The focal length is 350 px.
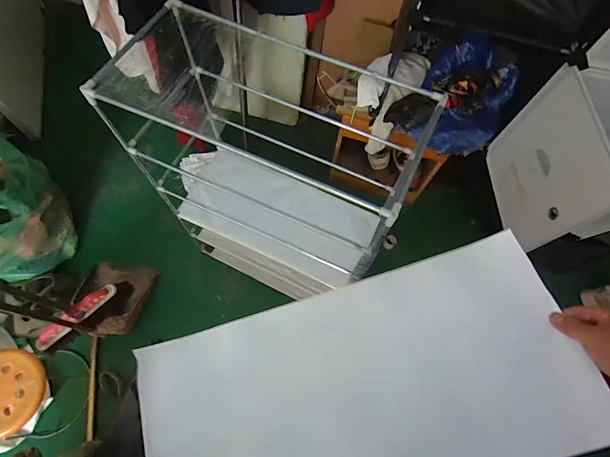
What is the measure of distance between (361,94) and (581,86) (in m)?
0.549

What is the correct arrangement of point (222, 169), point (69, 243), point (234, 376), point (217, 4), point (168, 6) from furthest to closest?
point (69, 243) > point (222, 169) > point (217, 4) > point (168, 6) > point (234, 376)

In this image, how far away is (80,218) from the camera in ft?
6.075

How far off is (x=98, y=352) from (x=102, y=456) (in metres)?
0.345

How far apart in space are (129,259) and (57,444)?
2.289ft

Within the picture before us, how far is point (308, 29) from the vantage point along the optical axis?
1.358m

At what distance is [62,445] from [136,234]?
2.691 feet

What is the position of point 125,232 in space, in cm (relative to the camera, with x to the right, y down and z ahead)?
(-78.6, 2.0, 153.8)

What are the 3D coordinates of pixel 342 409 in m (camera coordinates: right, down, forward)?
(0.055, 0.265, 0.513)

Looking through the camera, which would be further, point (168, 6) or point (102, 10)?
point (102, 10)

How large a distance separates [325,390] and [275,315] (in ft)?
0.439

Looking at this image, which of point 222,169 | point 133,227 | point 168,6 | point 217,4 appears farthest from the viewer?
point 133,227

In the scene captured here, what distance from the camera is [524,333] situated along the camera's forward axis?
1.569ft

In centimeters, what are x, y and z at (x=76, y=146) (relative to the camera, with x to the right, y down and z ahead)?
(-128.5, -46.3, 198.7)

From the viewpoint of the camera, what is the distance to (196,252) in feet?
5.543

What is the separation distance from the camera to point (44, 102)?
1.857 metres

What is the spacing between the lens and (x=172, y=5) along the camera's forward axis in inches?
28.86

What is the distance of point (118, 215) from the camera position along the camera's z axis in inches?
60.87

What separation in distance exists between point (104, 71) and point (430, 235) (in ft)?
4.436

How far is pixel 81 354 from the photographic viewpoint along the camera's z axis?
126.6 cm

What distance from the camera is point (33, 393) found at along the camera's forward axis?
1.021 meters

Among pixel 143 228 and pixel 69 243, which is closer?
pixel 69 243
